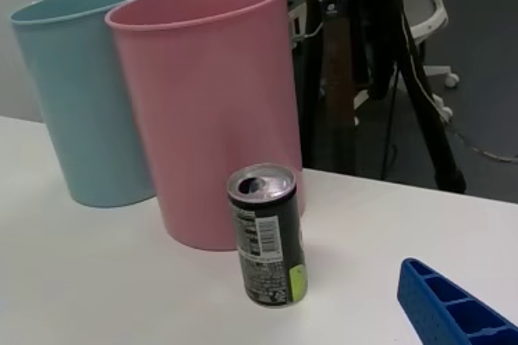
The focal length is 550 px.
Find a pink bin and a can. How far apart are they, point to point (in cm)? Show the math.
Pink bin: at (206, 84), depth ≈ 43.6 cm
Can: at (265, 210), depth ≈ 39.4 cm
Difference in the image plane ≈ 10.3 cm
Depth difference = 43.6 - 39.4 = 4.2 cm
Distance = √(difference in the image plane² + depth difference²) = √(10.3² + 4.2²) = 11.1 cm
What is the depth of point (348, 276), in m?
0.451
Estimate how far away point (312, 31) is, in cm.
101.6
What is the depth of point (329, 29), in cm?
87.7
